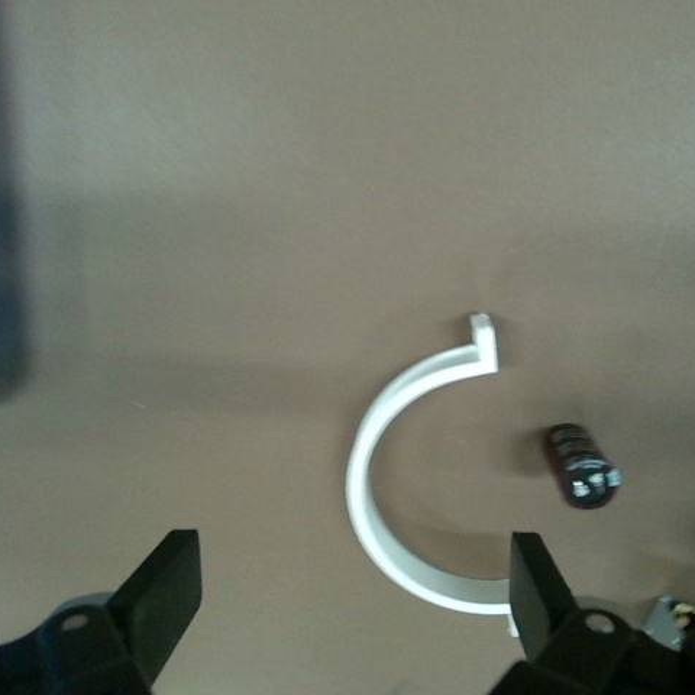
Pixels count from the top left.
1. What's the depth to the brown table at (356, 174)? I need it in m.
0.289
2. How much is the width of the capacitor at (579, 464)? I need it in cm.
2.7
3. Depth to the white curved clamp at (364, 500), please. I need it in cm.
31.7
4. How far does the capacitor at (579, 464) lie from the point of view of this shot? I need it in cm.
27.5
